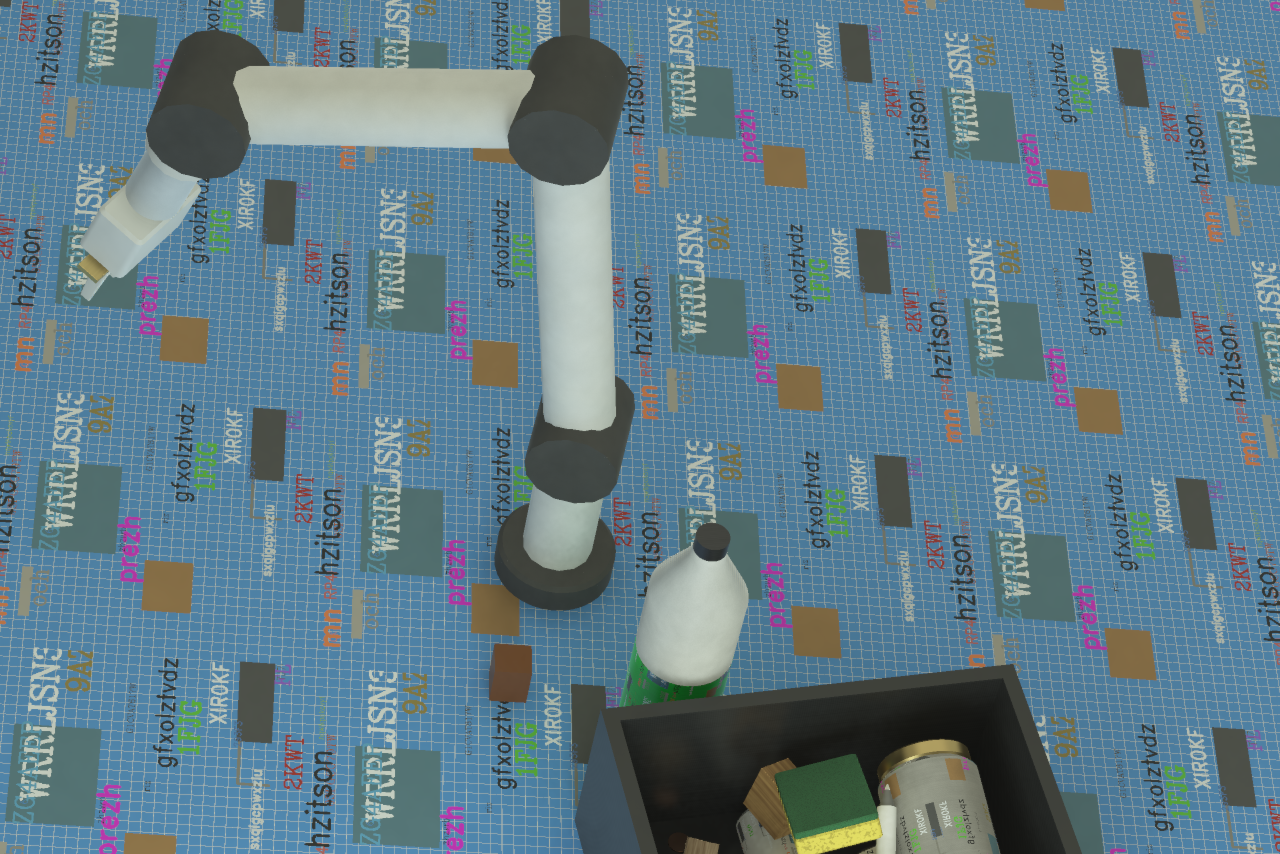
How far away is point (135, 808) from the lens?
11.263 feet

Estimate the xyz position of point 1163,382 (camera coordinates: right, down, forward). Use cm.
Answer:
(53.0, -4.5, 394.6)

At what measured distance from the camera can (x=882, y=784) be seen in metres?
3.397

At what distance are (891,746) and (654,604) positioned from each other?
11.13 inches

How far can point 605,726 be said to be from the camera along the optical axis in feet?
11.007

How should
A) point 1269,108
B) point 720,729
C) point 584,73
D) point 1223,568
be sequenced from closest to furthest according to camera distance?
point 584,73 < point 720,729 < point 1223,568 < point 1269,108

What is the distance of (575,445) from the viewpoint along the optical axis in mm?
3473

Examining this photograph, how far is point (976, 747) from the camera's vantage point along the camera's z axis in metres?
3.532

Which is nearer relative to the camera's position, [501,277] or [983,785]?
[983,785]

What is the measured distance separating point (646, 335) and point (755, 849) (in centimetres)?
64.4

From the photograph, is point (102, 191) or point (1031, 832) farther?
point (102, 191)

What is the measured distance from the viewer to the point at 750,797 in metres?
3.446

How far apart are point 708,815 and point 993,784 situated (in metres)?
0.258

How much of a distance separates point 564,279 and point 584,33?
86.4 centimetres

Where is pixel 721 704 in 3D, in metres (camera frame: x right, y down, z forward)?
(0.071, 0.241, 3.388)

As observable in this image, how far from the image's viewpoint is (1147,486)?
3.852 m

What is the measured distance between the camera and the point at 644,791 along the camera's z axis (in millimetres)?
3458
